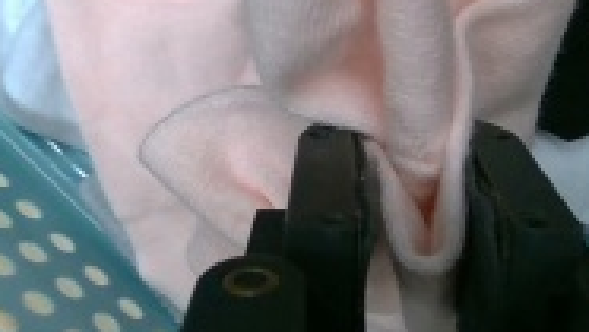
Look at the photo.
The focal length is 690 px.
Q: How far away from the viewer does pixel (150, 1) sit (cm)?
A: 18.5 cm
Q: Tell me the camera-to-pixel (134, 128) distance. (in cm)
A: 19.0 cm
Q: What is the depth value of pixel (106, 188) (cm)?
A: 19.3 cm
